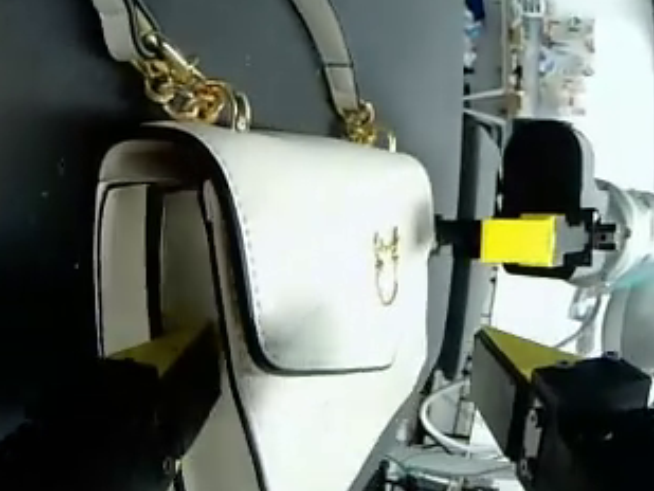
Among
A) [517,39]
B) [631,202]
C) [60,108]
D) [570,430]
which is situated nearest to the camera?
[570,430]

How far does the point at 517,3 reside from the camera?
412.5 centimetres

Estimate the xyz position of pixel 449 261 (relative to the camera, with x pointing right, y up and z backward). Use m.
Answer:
(0.207, -0.030, -0.742)

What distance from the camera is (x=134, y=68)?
114mm

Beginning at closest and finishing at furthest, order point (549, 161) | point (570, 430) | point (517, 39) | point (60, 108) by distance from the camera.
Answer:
point (570, 430) < point (60, 108) < point (549, 161) < point (517, 39)

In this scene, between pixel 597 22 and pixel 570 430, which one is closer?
pixel 570 430

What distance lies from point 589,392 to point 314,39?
192 mm

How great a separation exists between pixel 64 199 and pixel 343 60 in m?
0.159

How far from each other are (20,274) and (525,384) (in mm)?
117

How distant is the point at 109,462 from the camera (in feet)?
0.193

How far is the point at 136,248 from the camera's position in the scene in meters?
0.103

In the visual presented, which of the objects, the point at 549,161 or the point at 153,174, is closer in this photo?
the point at 153,174

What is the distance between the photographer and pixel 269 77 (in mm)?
181

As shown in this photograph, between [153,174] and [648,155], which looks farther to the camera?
[648,155]

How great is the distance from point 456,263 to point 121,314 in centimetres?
109.5

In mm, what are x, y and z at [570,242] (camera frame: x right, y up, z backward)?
(127, -2, -211)

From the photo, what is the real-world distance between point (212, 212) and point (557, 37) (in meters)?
5.659

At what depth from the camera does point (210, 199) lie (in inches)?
3.52

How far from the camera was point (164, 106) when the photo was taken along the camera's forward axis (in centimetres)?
12.2

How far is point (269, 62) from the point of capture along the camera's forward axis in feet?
0.583

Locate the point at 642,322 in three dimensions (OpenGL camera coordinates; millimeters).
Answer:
(297, -86, -348)

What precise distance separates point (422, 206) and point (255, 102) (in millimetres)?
101

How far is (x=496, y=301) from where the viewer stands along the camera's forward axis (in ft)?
15.538
